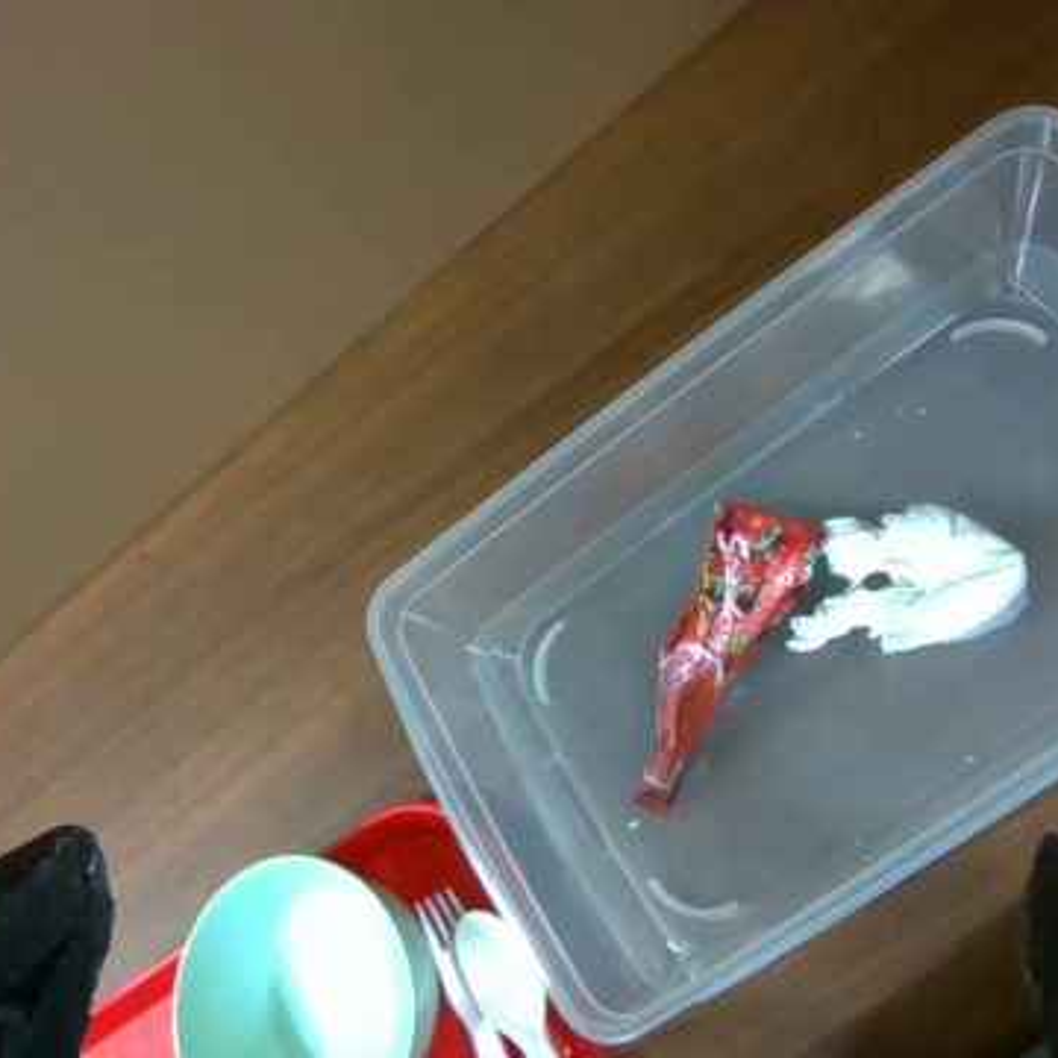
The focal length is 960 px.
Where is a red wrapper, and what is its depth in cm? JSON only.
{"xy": [765, 545], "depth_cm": 40.2}
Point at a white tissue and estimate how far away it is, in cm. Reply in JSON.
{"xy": [947, 559], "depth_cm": 36.6}
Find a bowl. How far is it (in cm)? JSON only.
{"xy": [310, 971], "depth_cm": 42.5}
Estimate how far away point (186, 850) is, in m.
0.492
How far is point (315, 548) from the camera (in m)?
0.516
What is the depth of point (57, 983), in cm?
8.6
